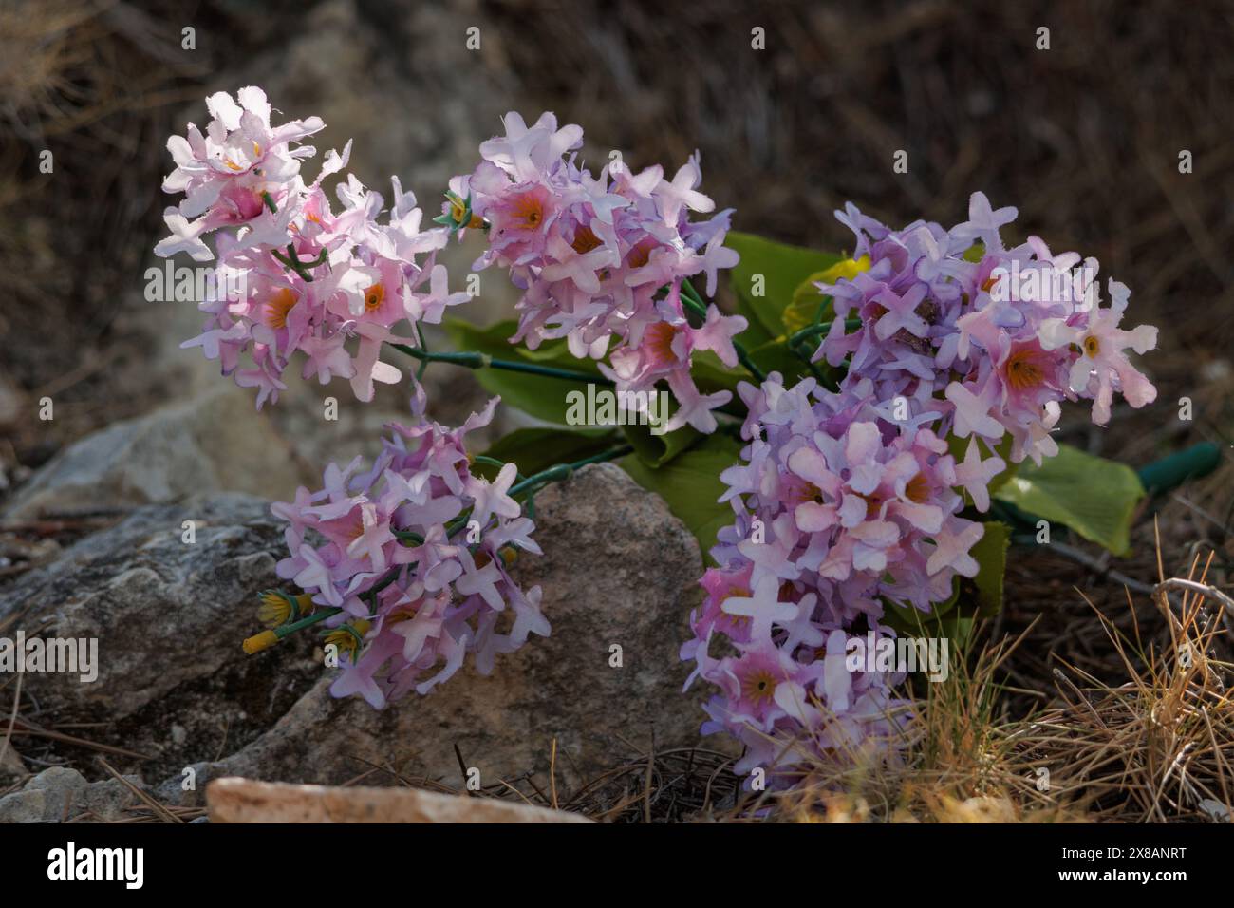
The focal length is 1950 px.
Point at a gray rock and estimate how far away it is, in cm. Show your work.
Pixel: (533, 683)
Opposite edges: (167, 798), (700, 572)
Span in the image = √((700 − 167)² + (798 − 572)²) = 579 px
Real span ≈ 17.8 cm
Depth = focal length × real span / span in the image = 1950 × 17.8 / 579 = 59.9 cm
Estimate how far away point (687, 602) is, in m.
0.608
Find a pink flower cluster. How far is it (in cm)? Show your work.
Pixel: (888, 469)
Opposite edges: (731, 731), (1032, 237)
Span in the image = √((1032 − 731)² + (731 − 237)²) = 578 px
Real span ≈ 15.3 cm
Depth = focal length × real span / span in the image = 1950 × 15.3 / 578 = 51.6 cm
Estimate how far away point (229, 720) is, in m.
0.621
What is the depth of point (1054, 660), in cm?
67.5
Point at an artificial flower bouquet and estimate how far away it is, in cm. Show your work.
Pixel: (704, 399)
Opposite edges: (201, 332), (1142, 496)
Span in the image = √((1142 − 201)² + (496 − 332)²) = 955 px
Real span ≈ 26.2 cm
Depth = focal length × real span / span in the image = 1950 × 26.2 / 955 = 53.5 cm
